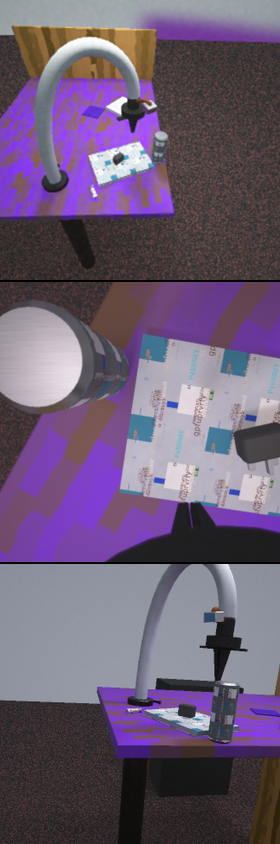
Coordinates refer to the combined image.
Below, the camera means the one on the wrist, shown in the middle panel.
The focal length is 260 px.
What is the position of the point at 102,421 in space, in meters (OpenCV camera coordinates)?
(-0.037, 0.000, 0.268)

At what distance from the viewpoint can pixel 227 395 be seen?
0.778 feet

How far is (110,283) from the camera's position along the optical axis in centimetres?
109.5

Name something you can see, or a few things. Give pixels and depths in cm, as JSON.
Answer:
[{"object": "can", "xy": [49, 359], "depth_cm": 12.7}, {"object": "plug", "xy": [264, 444], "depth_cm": 20.8}, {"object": "book", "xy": [230, 399], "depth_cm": 23.8}]

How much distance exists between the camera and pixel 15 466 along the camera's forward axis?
0.931 feet

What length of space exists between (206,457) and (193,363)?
0.297 ft

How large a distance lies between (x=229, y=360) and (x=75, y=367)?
157 millimetres

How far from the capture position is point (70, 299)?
1.121m

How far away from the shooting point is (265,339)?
239 millimetres

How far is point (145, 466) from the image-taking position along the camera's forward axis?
256 millimetres

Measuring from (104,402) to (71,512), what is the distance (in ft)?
0.402

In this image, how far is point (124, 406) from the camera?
0.863 feet

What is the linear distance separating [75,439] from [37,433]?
0.038m

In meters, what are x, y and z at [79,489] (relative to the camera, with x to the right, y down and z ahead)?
(-0.061, 0.070, 0.281)

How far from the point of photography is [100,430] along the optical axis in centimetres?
26.9
